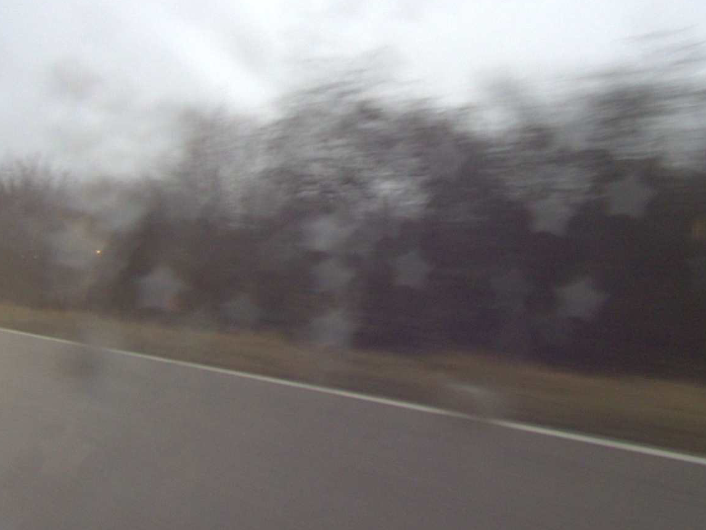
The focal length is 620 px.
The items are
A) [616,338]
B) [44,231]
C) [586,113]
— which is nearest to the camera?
[616,338]

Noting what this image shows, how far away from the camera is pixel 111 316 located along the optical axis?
66.5ft

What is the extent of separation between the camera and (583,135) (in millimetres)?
10193

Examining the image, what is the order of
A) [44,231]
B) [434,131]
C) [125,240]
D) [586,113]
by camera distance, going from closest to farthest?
1. [586,113]
2. [434,131]
3. [125,240]
4. [44,231]

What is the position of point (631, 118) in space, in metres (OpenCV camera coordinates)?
(4.55, -2.33, 9.89)

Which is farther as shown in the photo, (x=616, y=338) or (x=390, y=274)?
(x=390, y=274)

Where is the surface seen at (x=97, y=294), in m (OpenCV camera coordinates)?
(-8.68, 0.97, 21.21)

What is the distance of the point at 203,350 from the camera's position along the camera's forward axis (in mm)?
10815

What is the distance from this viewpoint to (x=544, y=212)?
32.4 feet

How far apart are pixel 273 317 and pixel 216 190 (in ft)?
27.5

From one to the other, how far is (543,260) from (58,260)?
773 inches

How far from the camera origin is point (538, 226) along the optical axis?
10.1 metres

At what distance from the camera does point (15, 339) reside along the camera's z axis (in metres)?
12.8

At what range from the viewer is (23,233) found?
2806 centimetres

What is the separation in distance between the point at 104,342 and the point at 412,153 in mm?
7251

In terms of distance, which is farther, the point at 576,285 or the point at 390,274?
the point at 390,274

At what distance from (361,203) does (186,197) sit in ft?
26.4

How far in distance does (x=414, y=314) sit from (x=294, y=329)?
2.86 m

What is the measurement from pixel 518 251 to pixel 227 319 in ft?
23.9

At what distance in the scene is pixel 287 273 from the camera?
15.7 m

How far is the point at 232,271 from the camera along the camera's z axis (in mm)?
16029

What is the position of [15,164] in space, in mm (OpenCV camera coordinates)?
(-16575, -4810, 30660)

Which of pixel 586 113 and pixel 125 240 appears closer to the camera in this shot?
pixel 586 113
